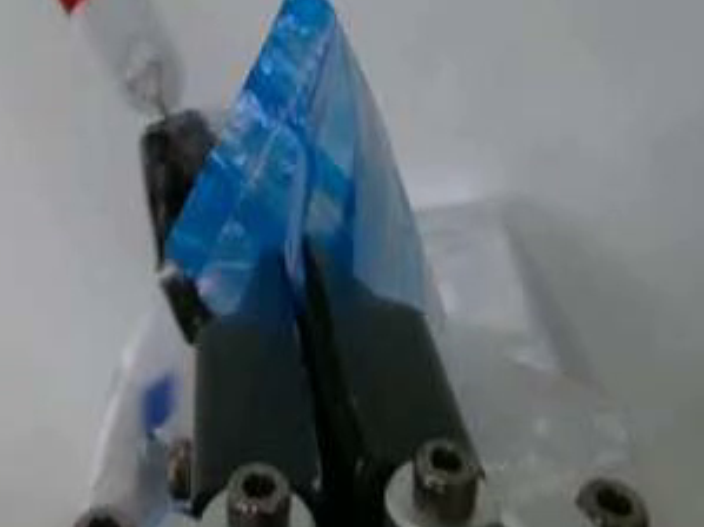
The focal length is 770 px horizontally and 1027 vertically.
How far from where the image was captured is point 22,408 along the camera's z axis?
0.527 metres

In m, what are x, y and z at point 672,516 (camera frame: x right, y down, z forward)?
(0.185, 0.112, 0.489)

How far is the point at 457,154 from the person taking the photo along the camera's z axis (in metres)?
0.424

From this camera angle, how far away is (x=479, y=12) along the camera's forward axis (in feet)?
1.305

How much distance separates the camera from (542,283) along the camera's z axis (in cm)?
44.2

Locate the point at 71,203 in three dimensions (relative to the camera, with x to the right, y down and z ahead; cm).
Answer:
(-17.7, -2.9, 46.1)

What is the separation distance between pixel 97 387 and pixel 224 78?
0.197m

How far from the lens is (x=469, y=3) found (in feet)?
1.300

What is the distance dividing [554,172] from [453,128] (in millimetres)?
55

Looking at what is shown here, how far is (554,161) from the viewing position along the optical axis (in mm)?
421

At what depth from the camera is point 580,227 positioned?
1.417 feet

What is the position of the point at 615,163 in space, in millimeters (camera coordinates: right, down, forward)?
(130, -38, 418)

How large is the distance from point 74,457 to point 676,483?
1.292 ft

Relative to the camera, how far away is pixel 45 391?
1.706 feet

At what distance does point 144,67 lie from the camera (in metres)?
0.423
